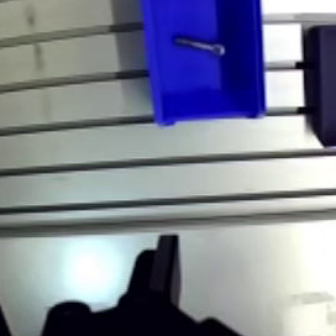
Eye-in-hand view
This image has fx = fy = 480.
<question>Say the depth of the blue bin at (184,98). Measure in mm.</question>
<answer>Its depth is about 480 mm.</answer>
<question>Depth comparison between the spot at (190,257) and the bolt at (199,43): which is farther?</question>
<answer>That's the spot at (190,257).</answer>
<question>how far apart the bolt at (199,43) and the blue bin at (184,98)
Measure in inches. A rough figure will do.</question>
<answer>About 2 in apart.</answer>
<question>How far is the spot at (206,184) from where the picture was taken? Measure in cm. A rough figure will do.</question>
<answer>53 cm, roughly.</answer>
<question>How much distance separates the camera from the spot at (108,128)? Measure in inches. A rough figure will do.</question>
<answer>The depth is 20 in.</answer>
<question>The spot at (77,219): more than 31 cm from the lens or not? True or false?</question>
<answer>true</answer>
